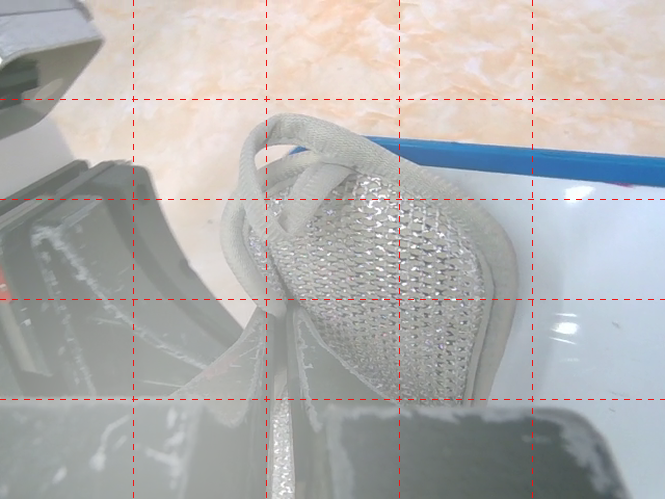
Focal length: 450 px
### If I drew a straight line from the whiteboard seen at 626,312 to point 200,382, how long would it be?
Approx. 9.9 in

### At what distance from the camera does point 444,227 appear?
Approx. 5.2 in

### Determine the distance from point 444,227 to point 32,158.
Approx. 5.1 in

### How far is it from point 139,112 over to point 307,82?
Approx. 6.0 in

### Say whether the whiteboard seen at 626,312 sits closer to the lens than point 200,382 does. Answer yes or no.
No

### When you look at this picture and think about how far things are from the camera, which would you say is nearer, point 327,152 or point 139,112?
Point 327,152

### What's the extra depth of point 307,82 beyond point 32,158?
Approx. 8.8 in

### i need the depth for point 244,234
Approx. 5.3 in

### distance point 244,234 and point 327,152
Approx. 1.4 in

